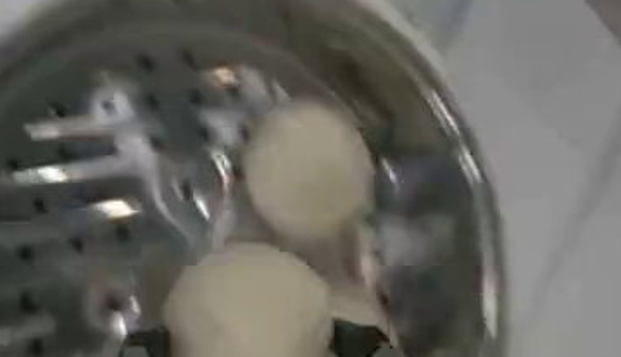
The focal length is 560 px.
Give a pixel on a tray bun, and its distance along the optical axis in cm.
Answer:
(306, 166), 30.0 cm

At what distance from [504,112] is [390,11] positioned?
35.7 centimetres

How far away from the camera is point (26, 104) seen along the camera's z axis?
0.866 ft

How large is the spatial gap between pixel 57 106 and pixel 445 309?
0.24 m

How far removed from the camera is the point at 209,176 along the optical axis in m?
0.31

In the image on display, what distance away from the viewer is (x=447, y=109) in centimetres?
30.8

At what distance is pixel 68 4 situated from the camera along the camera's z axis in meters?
0.22

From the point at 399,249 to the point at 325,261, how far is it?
50 millimetres

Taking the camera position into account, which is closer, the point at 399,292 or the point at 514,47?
the point at 399,292

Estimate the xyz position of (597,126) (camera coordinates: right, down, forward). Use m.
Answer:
(0.334, -0.060, 0.717)

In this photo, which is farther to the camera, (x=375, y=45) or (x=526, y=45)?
(x=526, y=45)

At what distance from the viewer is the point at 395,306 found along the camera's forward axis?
0.35 m

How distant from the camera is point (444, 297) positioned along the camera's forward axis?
0.33 m

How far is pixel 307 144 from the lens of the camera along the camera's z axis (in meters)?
0.30

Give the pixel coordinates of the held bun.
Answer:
[250,316]

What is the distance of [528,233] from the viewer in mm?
643

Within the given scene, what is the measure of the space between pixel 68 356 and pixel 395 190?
0.21m

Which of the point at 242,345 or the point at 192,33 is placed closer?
the point at 242,345

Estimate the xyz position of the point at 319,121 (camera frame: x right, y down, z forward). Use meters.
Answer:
(0.004, -0.031, 0.311)
